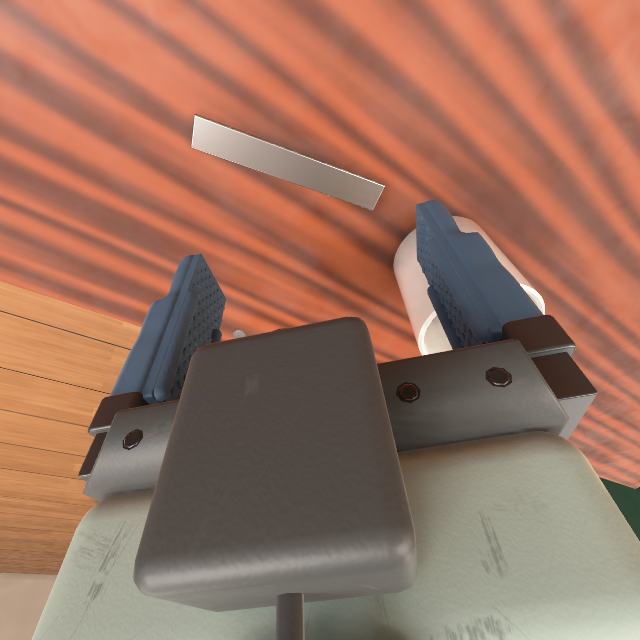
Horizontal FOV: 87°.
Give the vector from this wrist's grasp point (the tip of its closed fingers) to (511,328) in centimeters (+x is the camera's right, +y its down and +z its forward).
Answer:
(5.1, 3.2, -7.1)

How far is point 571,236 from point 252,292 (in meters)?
0.293

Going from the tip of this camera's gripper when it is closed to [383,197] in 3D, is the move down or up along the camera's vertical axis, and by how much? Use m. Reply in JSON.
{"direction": "up", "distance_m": 0.066}

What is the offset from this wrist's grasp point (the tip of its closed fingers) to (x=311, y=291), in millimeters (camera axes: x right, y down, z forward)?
(-5, 2, 170)

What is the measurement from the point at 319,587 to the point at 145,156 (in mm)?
271

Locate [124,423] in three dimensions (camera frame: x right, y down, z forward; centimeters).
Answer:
(-4.6, 2.4, 7.9)

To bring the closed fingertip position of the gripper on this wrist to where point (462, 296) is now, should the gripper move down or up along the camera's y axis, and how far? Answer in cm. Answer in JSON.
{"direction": "down", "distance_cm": 2.3}

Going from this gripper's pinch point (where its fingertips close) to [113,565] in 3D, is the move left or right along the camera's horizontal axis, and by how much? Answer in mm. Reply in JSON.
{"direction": "left", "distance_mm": 31}

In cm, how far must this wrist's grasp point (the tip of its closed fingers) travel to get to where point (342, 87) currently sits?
13.2

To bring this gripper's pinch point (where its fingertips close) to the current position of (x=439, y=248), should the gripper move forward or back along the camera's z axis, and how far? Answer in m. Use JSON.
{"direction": "back", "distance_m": 0.039}

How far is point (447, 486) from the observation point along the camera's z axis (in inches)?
2.14

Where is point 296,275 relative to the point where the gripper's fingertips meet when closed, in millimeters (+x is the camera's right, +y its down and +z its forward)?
(-18, -11, 156)

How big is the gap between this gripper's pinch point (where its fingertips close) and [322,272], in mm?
156

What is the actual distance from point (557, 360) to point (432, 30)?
214 millimetres

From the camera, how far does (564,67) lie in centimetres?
21.3

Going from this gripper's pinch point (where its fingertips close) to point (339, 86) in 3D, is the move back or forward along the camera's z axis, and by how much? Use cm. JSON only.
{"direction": "forward", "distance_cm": 5.7}

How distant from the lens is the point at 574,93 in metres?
0.223

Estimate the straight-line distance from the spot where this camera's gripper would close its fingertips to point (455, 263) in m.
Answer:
0.067

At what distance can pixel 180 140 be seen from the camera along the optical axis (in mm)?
229

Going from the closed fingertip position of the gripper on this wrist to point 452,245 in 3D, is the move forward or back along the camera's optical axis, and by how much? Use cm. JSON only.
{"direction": "back", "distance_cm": 4.1}
